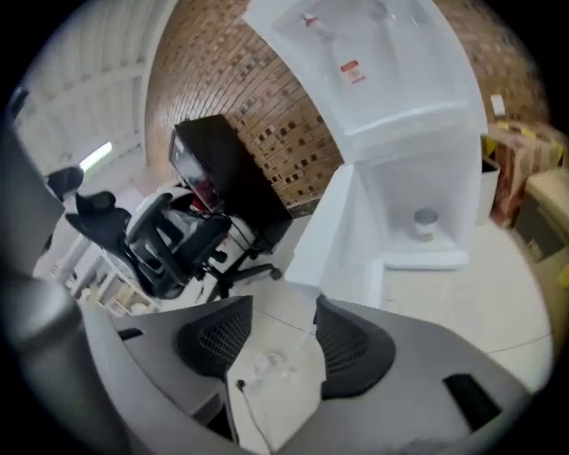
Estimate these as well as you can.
Depth to the point at (306, 329), please. Answer in a sentence. The camera's distance to the point at (306, 329) comes out to 44.0 centimeters.
What's the range from the camera to the point at (269, 335)? Answer in a sentence. The camera's distance to the point at (269, 335) comes out to 48.9 centimeters.
In this picture, how far from the camera is the point at (188, 129)? Answer in a sentence. The point at (188, 129) is at a depth of 59.9 centimeters.
Which of the point at (308, 172) and the point at (221, 231) is at the greater distance from the camera? Answer in a sentence. Measured from the camera, the farther of the point at (308, 172) and the point at (221, 231) is the point at (308, 172).
Between the point at (236, 124) and the point at (296, 116), what's closest to the camera? Answer in a sentence. Measured from the camera, the closer of the point at (236, 124) and the point at (296, 116) is the point at (296, 116).
How long would a straight line from the point at (221, 231) to the point at (236, 124) be? Answer in a sentence. The distance from the point at (221, 231) to the point at (236, 124) is 82.6 centimeters.
